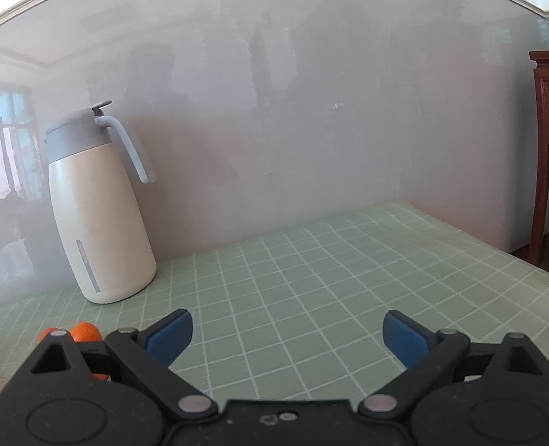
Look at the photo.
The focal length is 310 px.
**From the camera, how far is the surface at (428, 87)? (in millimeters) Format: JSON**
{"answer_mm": 552}

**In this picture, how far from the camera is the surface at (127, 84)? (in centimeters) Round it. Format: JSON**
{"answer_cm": 43}

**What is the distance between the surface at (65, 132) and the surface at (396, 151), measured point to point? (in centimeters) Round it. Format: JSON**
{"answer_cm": 56}

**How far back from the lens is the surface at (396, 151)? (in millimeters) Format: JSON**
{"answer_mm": 571}

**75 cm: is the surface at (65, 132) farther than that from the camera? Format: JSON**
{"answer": false}

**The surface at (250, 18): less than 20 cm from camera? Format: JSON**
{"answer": false}

